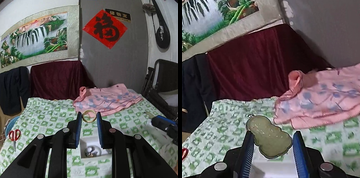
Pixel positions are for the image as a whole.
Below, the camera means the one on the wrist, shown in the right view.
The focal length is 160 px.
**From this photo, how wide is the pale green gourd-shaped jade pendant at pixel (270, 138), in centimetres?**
Roughly 2.3 cm.

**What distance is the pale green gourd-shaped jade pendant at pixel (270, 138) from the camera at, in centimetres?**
Roughly 12.7 cm.

